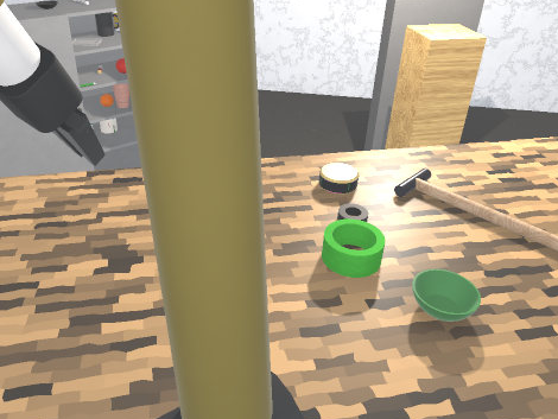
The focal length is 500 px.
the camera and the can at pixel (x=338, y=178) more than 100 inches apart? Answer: No
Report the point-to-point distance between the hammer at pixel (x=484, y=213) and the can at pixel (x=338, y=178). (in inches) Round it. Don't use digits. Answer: Twelve inches
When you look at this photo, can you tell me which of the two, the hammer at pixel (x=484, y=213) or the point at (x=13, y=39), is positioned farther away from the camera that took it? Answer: The hammer at pixel (x=484, y=213)
